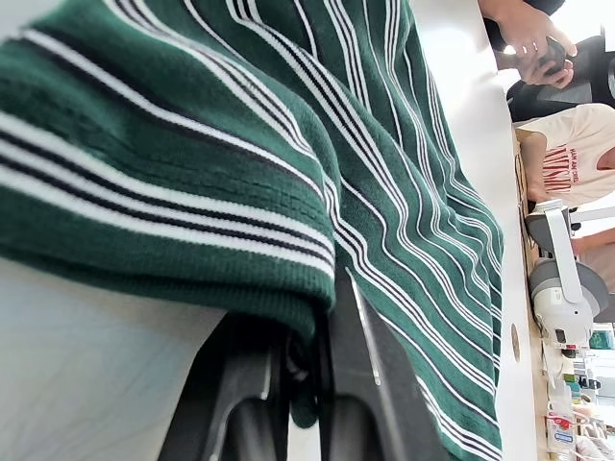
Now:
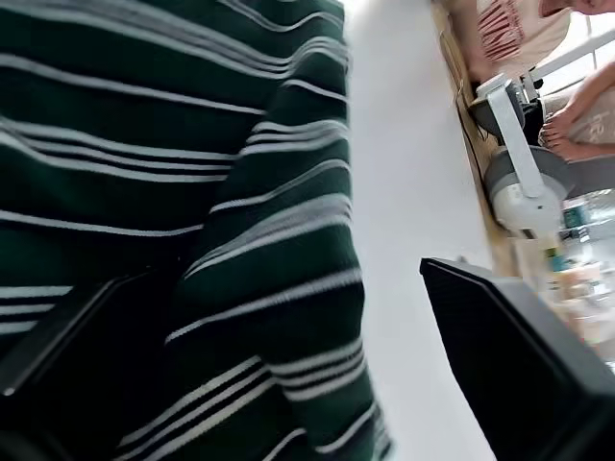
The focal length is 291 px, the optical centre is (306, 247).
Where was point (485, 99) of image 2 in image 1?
[543, 214]
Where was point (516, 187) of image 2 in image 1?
[558, 290]
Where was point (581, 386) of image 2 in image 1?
on the gripper
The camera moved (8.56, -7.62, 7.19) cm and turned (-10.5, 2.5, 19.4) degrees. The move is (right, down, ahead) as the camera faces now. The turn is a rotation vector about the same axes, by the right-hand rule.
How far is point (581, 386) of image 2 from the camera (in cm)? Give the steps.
In image 1: it moves with the camera, so can't triangulate
Depth ≈ 4.4 cm
